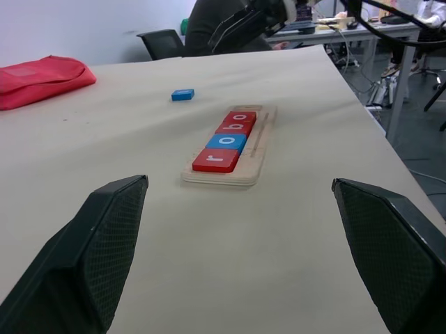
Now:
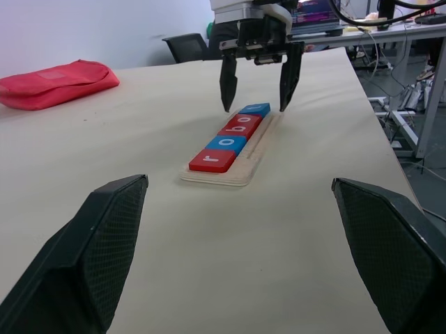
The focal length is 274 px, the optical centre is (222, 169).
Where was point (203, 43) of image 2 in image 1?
[179, 40]
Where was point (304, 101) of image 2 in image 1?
[294, 98]
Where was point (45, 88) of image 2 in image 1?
[15, 86]
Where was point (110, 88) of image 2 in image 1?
[87, 86]
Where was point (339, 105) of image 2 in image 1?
[328, 102]
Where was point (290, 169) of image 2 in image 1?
[294, 167]
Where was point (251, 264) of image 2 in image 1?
[278, 266]
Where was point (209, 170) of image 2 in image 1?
[214, 170]
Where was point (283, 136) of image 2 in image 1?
[281, 133]
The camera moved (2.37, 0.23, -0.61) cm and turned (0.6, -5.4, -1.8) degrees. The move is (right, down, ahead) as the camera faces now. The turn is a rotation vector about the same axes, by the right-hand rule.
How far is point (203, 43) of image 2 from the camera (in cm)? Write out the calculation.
In image 1: (179, 40)
Lens distortion: small
Without the rotation = (179, 40) rotated by (-0.6, 5.4, 1.8) degrees = (209, 44)
Parallax in x = 209 - 203 = 6 px, too small to triangulate
Estimated depth ~ 127.8 cm
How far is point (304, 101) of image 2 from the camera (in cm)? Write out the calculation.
In image 1: (294, 98)
Lens distortion: small
Without the rotation = (294, 98) rotated by (-0.6, 5.4, 1.8) degrees = (324, 102)
Parallax in x = 324 - 304 = 20 px
Pixels from centre = 324 - 222 = 102 px
Depth = (focal length * move right - pixels from centre * move ahead) / parallax = (274 * 2.37 - 102 * (-0.61)) / 20 = (649.38 - (-62.22)) / 20 = 711.6 / 20 = 35.6 cm
